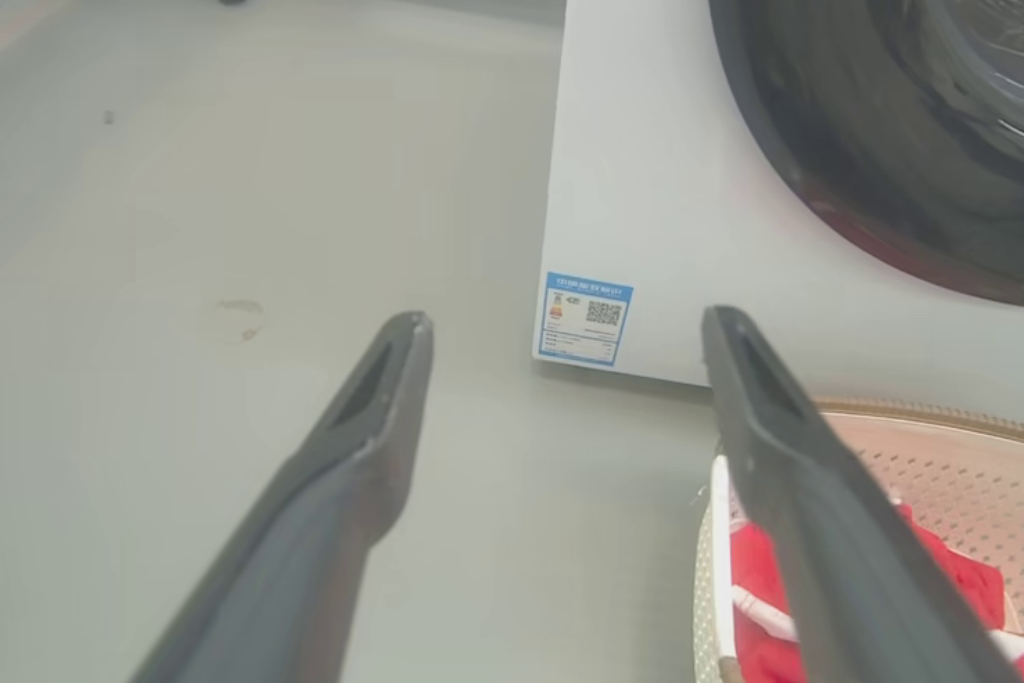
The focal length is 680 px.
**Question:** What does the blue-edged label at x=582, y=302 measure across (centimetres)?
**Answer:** 6.7 centimetres

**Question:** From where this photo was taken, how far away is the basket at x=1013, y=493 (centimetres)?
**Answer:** 49.4 centimetres

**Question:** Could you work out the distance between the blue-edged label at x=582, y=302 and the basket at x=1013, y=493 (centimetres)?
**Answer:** 35.1 centimetres

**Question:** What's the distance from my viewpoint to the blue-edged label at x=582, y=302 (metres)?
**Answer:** 0.535 metres

